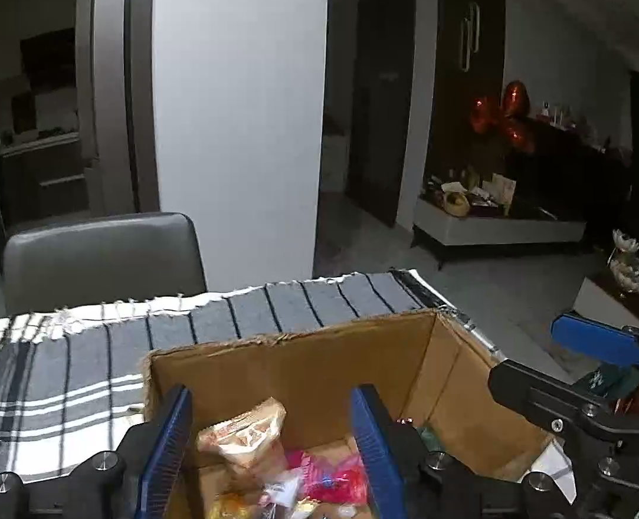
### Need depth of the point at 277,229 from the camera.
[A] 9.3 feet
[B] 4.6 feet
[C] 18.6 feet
[B]

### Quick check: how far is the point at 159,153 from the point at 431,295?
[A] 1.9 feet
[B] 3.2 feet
[B]

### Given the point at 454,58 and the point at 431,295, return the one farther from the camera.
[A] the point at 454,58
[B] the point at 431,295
[A]

